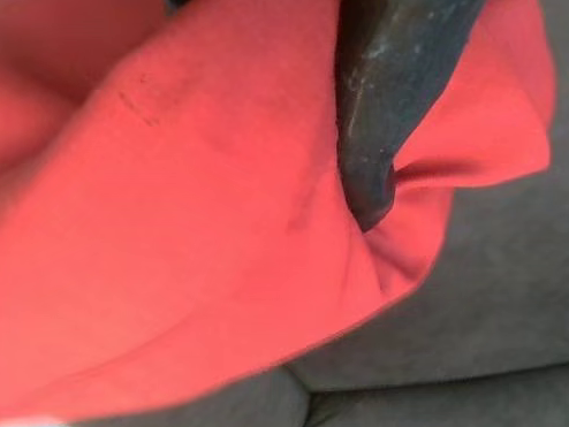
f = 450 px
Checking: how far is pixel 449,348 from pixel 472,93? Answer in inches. About 20.0in.
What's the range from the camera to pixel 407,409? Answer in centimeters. Around 57.3cm.
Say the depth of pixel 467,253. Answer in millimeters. Pixel 467,253 sits about 435mm away.
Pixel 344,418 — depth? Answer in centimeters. I'd say 59.7cm.
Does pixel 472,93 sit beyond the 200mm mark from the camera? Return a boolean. false
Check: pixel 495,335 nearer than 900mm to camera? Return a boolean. true
